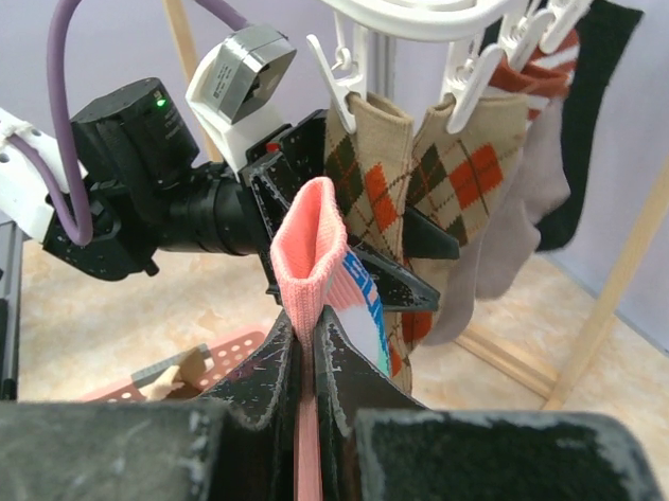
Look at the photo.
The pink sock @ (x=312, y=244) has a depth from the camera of 14.8 centimeters.
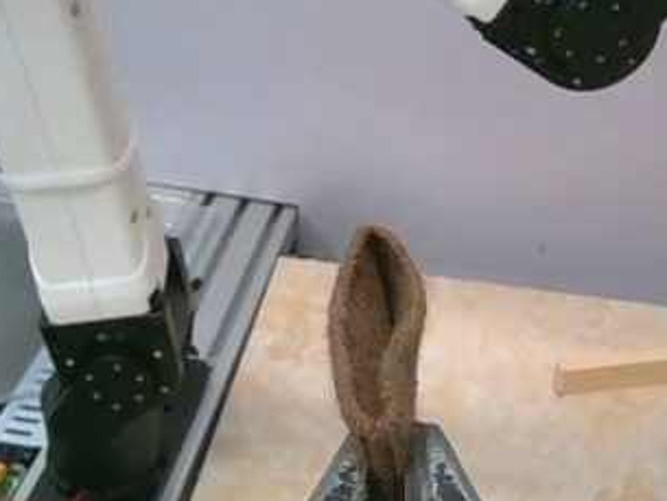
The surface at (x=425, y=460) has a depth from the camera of 12.6 centimeters.
